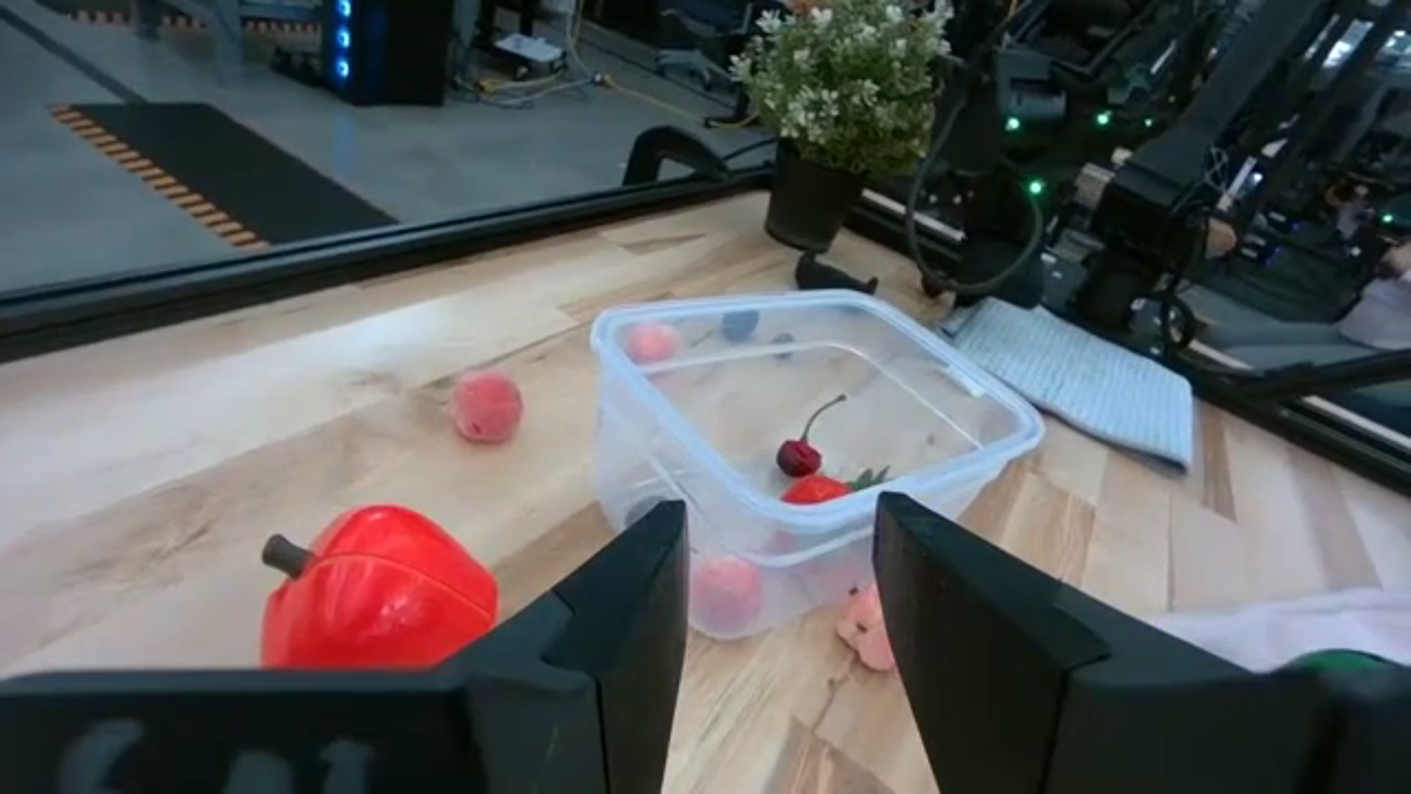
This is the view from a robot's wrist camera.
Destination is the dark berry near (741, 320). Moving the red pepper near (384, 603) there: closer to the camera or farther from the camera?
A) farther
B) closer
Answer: A)
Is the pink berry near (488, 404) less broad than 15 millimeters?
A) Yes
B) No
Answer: B)
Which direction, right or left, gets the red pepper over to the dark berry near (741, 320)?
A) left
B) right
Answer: B)
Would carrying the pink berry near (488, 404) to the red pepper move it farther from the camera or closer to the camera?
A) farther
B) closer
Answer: B)
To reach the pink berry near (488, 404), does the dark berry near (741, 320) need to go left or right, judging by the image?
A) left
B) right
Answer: A)
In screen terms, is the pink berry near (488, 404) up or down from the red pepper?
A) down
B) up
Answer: B)
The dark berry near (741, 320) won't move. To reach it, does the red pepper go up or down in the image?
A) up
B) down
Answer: A)
